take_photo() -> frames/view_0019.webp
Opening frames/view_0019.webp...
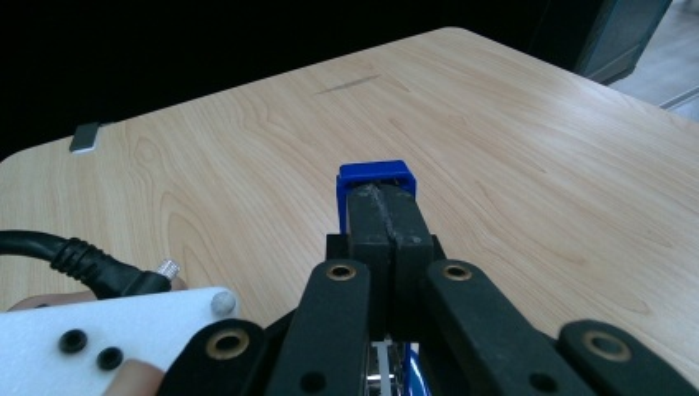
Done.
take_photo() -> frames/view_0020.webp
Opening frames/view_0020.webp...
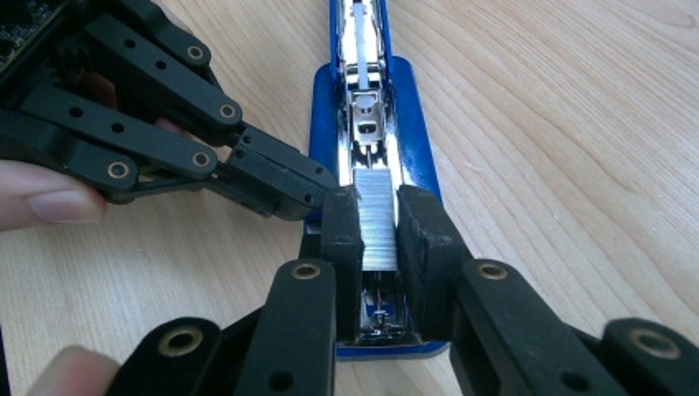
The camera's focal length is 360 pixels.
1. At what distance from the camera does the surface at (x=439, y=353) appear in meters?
0.132
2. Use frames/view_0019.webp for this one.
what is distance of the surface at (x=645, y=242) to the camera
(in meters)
0.252
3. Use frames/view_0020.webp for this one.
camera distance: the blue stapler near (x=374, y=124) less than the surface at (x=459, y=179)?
yes
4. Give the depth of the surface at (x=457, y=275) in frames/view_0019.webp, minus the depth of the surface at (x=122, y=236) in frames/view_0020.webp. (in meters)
-0.089
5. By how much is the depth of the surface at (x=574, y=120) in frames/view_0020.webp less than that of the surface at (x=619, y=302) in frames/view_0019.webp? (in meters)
0.054
